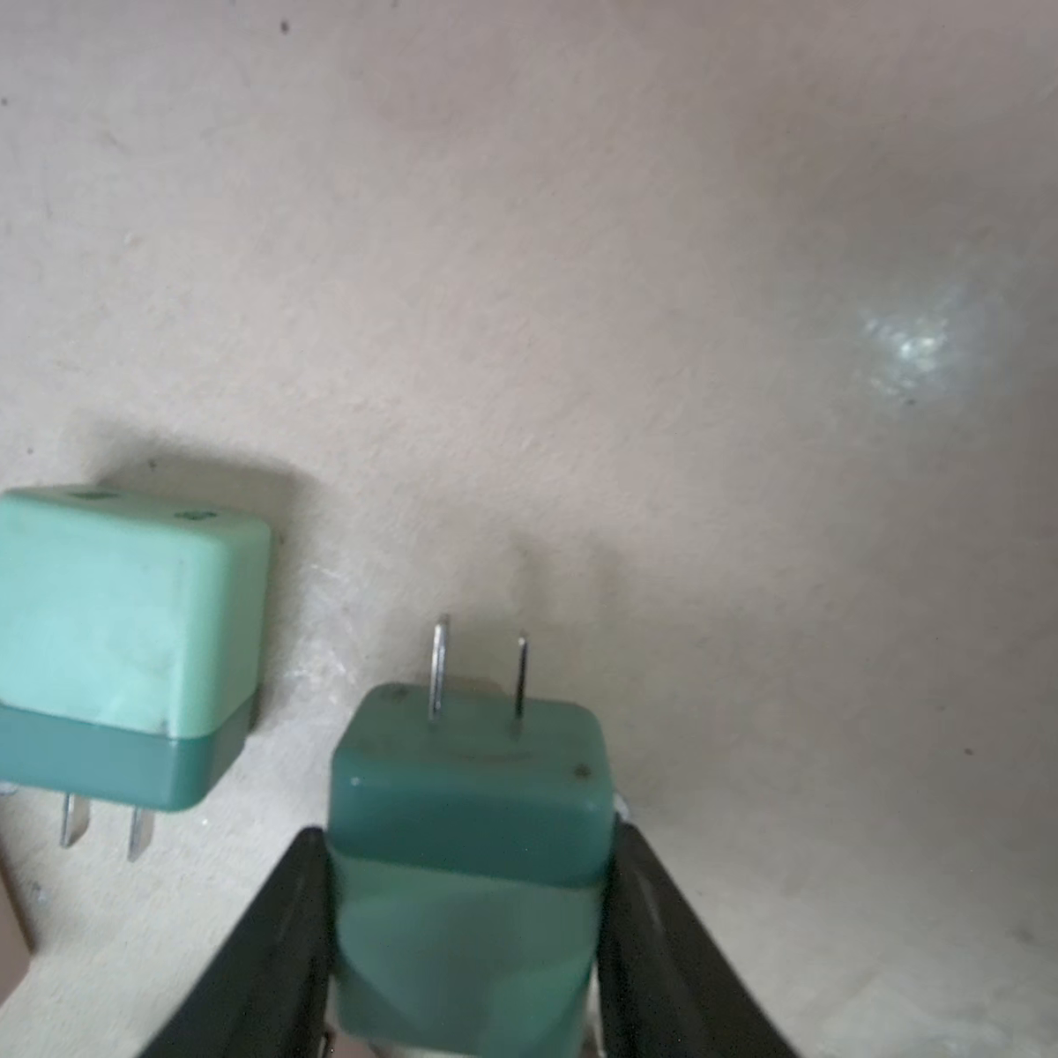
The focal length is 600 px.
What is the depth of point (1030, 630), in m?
0.119
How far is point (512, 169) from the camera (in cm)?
11.1
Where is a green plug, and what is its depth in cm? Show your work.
Location: (473, 791)
Edges: (329, 817), (609, 859)
Apparent size = sqrt((609 - 329)**2 + (859 - 817)**2) = 283 px
Actual size ~ 3.9 cm
Depth = focal length * actual size / apparent size = 600 * 3.9 / 283 = 8.3 cm
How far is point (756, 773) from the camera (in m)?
0.123
